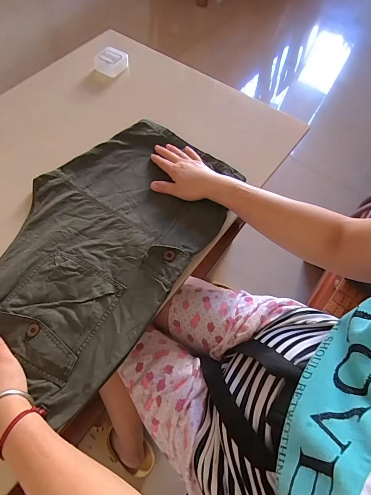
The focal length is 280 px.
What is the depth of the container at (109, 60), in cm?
69.1
